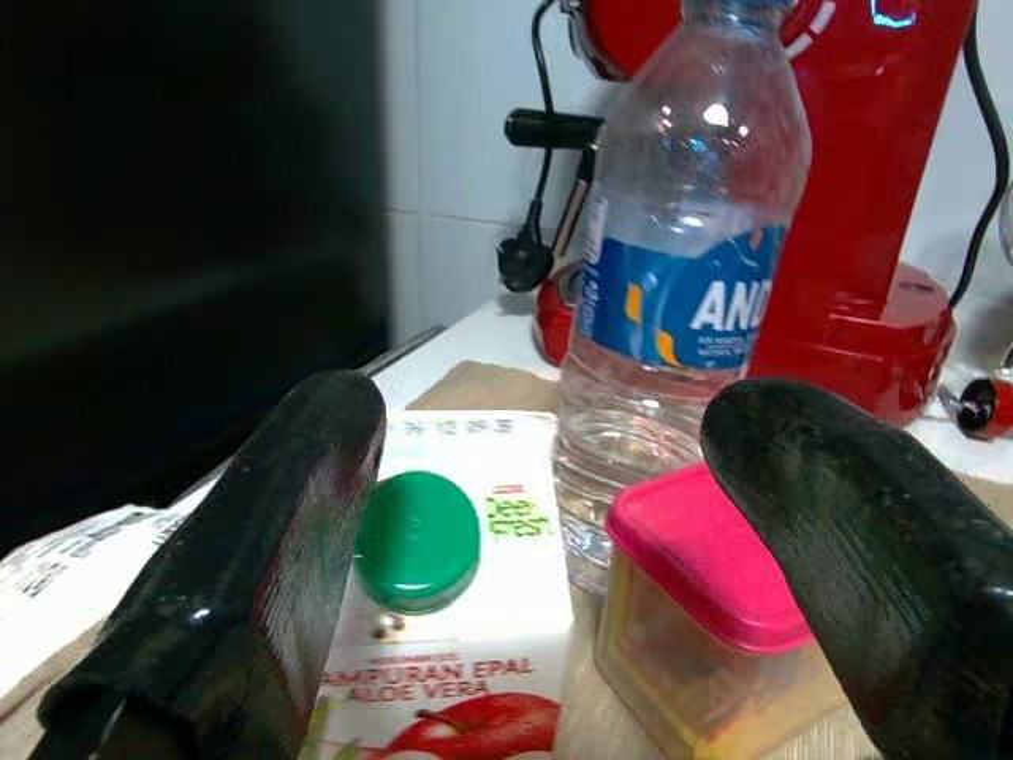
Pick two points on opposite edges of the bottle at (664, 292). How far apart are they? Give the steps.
Real size: about 5.4 cm
Edge pixels: (581, 280), (764, 308)
Size in pixels = sqrt((764 - 581)^2 + (308 - 280)^2) = 185 px
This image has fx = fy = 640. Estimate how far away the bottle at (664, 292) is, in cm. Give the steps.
Depth = focal length * real size / size in pixels = 640 * 5.4 / 185 = 18.7 cm
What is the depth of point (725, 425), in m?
0.10
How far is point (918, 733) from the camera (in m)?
0.06
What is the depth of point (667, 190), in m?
0.17
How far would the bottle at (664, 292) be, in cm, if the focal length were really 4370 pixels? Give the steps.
Depth = focal length * real size / size in pixels = 4370 * 5.4 / 185 = 127.6 cm
